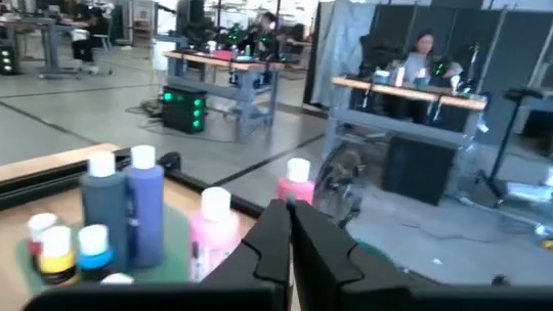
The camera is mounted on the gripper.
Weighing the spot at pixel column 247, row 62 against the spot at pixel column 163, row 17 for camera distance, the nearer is the spot at pixel column 247, row 62.
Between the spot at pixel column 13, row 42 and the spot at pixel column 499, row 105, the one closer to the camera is the spot at pixel column 499, row 105.
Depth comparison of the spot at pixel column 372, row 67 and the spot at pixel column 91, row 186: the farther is the spot at pixel column 372, row 67.
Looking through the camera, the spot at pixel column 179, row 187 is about 0.67 m away.
